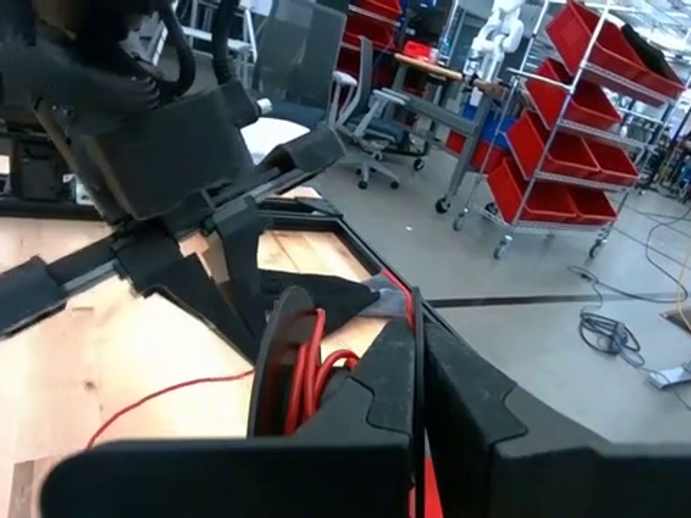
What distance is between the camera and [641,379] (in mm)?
2089

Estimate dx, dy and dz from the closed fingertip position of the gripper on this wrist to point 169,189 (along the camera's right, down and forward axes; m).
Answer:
(-0.084, -0.046, 0.074)

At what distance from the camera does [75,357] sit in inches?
14.19

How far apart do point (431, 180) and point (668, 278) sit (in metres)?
2.101

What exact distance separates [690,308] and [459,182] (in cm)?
178.9

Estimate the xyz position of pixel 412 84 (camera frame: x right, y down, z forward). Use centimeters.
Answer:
(55.4, -143.9, 380.5)

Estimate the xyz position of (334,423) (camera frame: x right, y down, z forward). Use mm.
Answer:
(-1, 22, 61)

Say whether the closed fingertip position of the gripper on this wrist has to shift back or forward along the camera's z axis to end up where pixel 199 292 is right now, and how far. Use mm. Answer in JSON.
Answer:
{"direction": "forward", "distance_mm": 118}

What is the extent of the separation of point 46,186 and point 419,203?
316.5cm

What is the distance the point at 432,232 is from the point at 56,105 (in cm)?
297.4

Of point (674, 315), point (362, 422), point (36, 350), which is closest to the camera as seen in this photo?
point (362, 422)

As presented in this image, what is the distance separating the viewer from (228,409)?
0.352 m

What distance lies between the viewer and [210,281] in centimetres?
22.9

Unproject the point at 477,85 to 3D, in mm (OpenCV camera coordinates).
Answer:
(913, -1201, 3169)

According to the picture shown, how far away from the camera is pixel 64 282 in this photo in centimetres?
20.2

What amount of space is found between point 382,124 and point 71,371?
3.419 m

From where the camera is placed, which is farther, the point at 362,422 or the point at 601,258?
the point at 601,258

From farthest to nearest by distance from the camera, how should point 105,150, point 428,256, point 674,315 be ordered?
point 674,315
point 428,256
point 105,150

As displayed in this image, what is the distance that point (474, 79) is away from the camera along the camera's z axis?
3.174 meters

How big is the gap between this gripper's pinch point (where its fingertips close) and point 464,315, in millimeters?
2181

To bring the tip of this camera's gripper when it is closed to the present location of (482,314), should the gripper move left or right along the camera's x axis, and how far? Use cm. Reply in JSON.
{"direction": "right", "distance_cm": 65.9}

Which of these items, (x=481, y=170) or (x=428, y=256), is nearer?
(x=428, y=256)

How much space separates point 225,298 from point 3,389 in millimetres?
192

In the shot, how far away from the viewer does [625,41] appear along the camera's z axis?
273.5 centimetres

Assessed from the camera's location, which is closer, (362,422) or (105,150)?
(362,422)

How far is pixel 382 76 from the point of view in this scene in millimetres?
3752

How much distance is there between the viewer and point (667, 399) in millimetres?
1983
